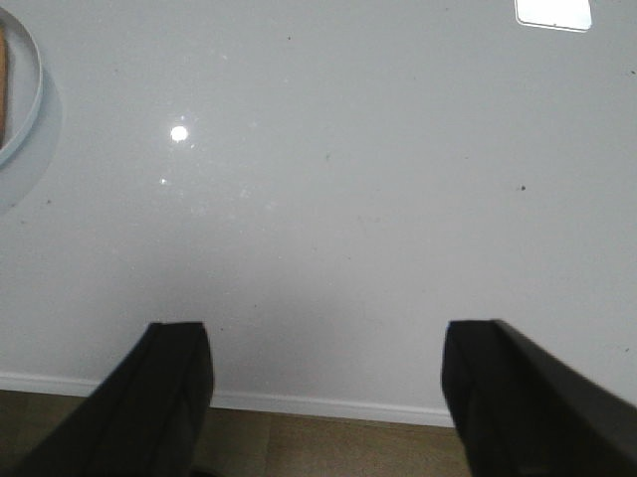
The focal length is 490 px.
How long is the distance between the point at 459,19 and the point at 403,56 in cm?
6.8

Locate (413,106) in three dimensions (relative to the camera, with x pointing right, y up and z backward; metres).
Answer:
(0.079, 0.097, -0.395)

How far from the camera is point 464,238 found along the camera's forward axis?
35.5 cm

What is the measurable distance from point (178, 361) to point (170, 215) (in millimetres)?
264

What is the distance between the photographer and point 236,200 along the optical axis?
1.157ft

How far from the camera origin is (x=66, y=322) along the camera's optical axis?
12.34 inches

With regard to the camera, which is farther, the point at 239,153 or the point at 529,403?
the point at 239,153

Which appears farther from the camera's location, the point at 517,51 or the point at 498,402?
the point at 517,51

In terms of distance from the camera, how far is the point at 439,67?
0.411 meters

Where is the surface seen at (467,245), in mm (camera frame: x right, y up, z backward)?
(109, -14, -353)

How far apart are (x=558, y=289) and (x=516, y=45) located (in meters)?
0.216

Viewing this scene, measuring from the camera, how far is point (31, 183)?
0.347 metres

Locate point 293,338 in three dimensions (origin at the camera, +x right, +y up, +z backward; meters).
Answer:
(-0.014, -0.073, -0.320)

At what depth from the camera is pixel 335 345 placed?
321 mm

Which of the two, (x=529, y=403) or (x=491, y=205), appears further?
(x=491, y=205)

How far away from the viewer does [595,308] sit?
1.125 feet

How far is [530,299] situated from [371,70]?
216mm

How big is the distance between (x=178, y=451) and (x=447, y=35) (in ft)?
1.377

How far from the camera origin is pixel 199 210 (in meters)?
0.348

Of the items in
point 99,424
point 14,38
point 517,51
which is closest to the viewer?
point 99,424

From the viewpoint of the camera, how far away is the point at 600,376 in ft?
1.068

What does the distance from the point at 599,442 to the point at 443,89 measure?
36.9 cm

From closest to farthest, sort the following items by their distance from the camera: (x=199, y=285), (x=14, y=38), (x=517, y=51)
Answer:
1. (x=199, y=285)
2. (x=14, y=38)
3. (x=517, y=51)
